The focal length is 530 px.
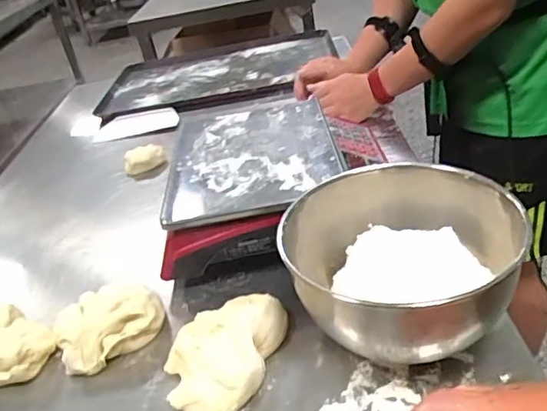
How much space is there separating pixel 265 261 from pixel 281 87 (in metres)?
0.564

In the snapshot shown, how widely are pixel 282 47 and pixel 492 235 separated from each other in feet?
3.151

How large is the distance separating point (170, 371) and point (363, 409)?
20.3 cm

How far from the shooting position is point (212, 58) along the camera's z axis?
4.634 ft

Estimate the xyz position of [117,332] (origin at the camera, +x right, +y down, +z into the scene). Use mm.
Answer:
(-170, 139, 585)

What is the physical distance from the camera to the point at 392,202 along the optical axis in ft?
1.928

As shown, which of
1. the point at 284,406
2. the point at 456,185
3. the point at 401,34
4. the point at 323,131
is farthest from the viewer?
the point at 401,34

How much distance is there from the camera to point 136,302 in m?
0.599

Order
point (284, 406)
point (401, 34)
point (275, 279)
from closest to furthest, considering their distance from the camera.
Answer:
point (284, 406) → point (275, 279) → point (401, 34)

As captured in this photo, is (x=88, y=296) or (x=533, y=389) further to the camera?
(x=88, y=296)

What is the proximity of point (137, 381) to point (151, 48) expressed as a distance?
1.846 meters

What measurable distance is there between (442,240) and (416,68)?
395 mm

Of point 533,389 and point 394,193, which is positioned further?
point 394,193

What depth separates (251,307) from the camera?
0.568 m

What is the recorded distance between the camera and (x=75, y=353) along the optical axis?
579mm

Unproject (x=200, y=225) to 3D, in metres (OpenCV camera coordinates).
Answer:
(-0.085, 0.023, 0.616)

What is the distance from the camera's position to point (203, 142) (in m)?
0.764

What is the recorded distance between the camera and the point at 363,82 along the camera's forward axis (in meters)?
0.961

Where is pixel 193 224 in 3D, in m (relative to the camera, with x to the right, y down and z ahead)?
(-0.092, 0.022, 0.616)

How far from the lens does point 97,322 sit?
58.4 cm

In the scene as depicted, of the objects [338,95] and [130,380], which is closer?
[130,380]

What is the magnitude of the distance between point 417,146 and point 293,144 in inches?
71.47

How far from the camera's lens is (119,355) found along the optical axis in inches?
23.22
